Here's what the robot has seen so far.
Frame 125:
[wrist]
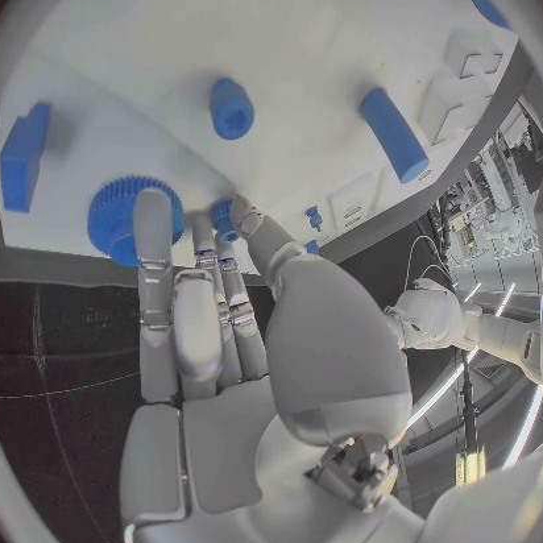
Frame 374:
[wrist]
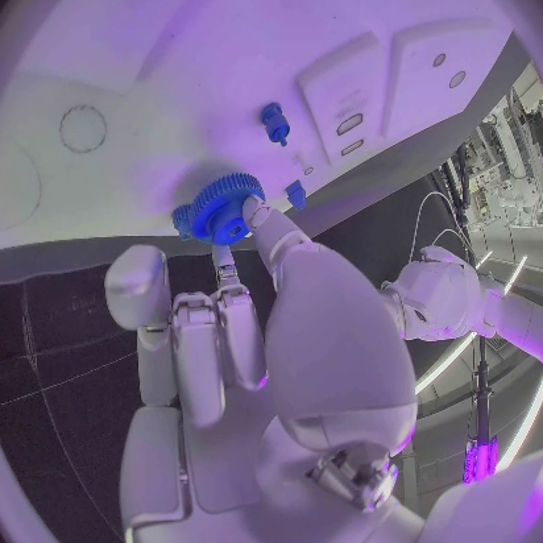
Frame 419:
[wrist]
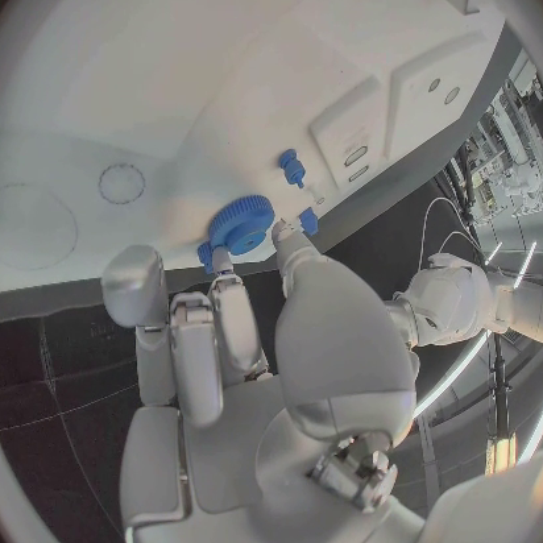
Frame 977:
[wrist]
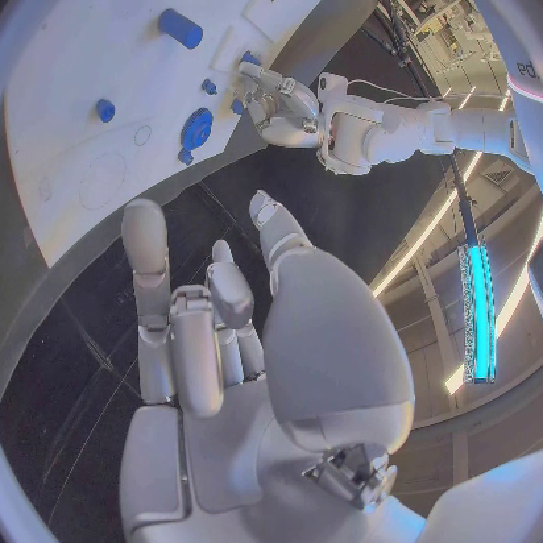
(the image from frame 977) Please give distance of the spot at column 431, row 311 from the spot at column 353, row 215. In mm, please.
approximately 1854 mm
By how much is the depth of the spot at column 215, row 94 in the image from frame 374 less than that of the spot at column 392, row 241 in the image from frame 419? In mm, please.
486 mm
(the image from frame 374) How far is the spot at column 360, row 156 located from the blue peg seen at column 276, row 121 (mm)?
approximately 145 mm
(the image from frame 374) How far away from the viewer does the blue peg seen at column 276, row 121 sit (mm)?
approximately 90 mm
